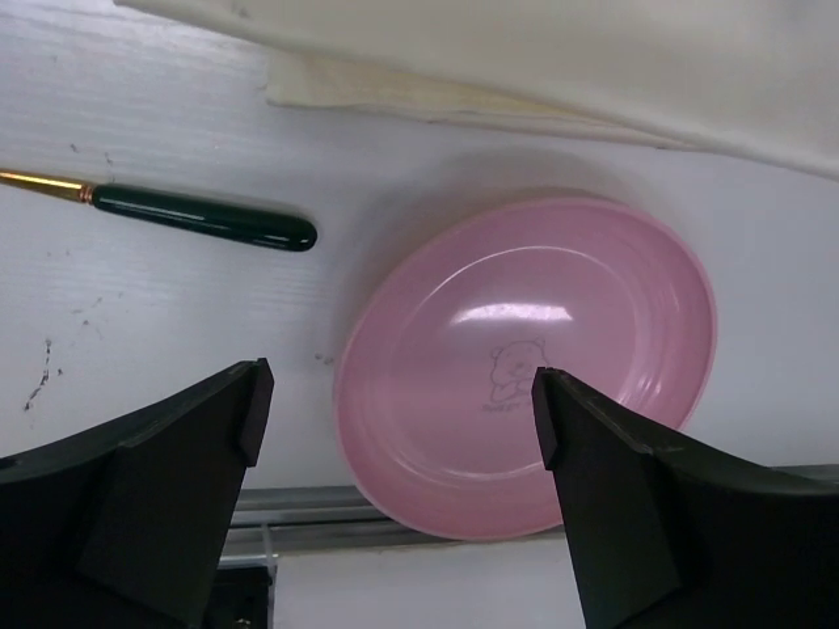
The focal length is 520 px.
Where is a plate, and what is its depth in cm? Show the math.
Pixel: (581, 287)
Edge pixels: (360, 490), (676, 236)
Span in pixels = √((676 - 360)² + (490 - 236)²) = 405 px
True span ≈ 19.5 cm
Distance from the camera = focal length × true span / span in pixels = 520 × 19.5 / 405 = 25.0 cm
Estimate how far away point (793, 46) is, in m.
0.218
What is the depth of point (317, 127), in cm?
20.2
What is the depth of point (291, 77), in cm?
19.1
